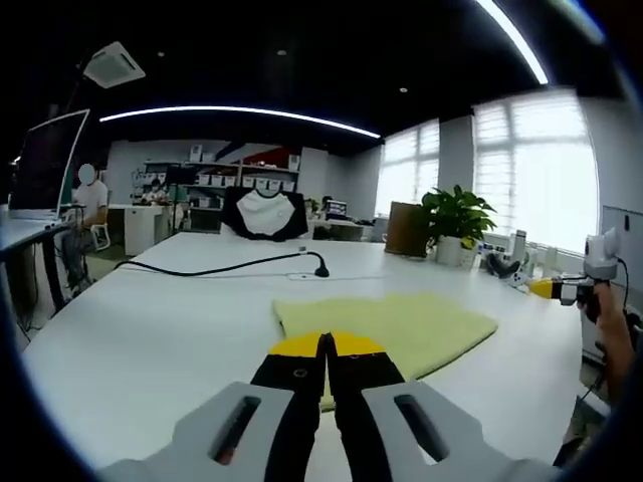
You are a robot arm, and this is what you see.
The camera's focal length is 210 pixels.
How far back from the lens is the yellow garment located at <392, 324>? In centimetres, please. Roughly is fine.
31
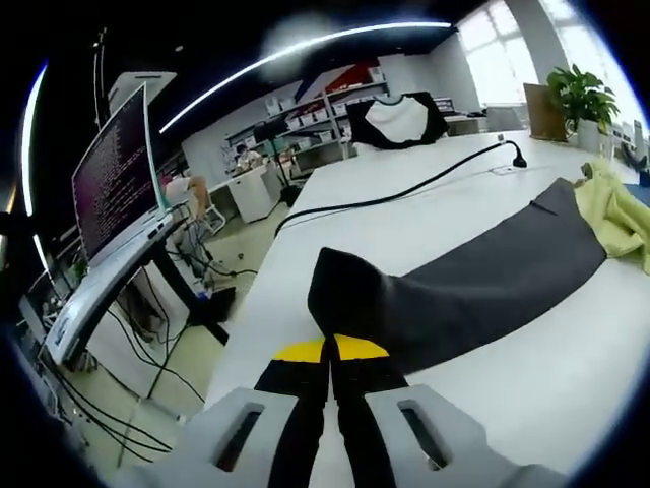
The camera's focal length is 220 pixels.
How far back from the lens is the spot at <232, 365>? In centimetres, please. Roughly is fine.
15
